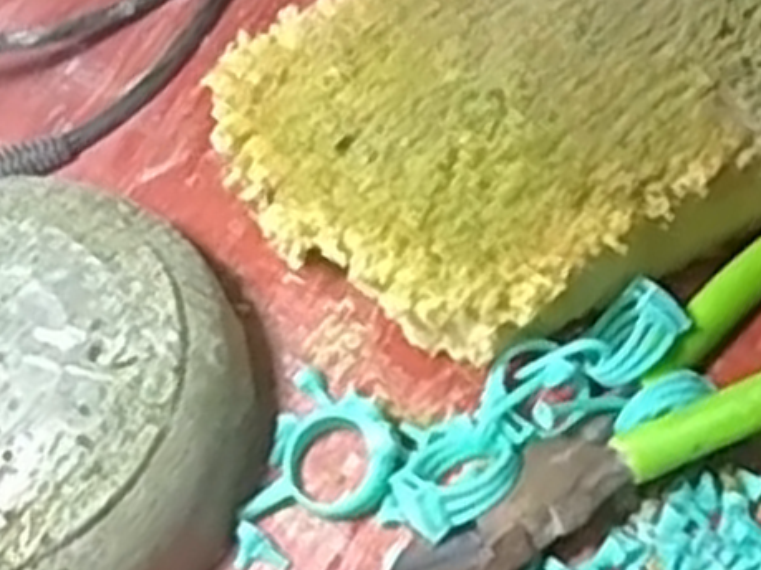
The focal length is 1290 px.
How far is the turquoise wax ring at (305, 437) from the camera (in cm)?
27.7
